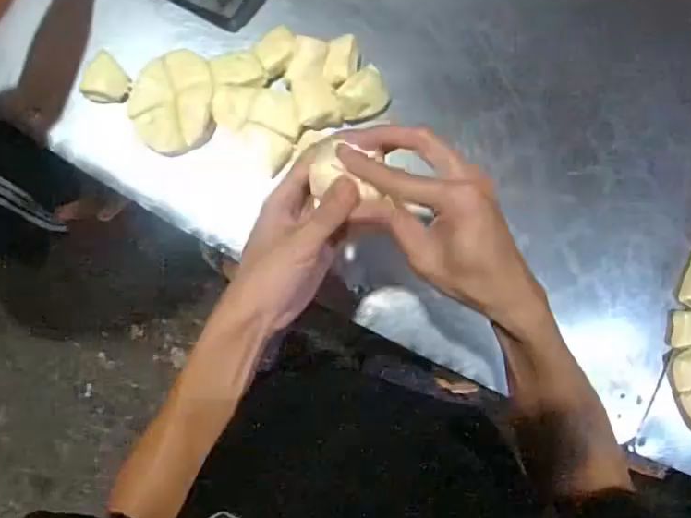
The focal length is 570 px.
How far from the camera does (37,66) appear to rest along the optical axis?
58.1cm

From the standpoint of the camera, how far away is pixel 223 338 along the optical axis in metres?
0.396

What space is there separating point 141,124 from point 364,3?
0.965 feet

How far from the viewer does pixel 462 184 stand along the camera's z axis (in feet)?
1.147

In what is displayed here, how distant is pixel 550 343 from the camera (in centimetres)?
37.7

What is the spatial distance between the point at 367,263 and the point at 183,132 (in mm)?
240

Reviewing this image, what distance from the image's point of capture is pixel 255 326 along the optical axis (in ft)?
1.322

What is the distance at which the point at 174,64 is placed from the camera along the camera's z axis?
57.6 centimetres

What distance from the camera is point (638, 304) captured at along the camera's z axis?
62.3 cm

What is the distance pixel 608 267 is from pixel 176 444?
1.634ft

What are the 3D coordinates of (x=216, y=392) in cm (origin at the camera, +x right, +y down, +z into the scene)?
(-9.1, 10.0, 40.2)

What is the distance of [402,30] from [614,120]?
0.282 m

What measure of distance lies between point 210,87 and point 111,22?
16.3 cm

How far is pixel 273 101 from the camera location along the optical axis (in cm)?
58.1

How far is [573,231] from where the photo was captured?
0.620 metres

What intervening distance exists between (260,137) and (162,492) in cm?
37.1

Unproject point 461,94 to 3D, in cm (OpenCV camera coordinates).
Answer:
(13.4, -18.2, 61.7)

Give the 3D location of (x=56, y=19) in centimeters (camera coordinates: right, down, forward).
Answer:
(-35.3, -28.6, 58.5)
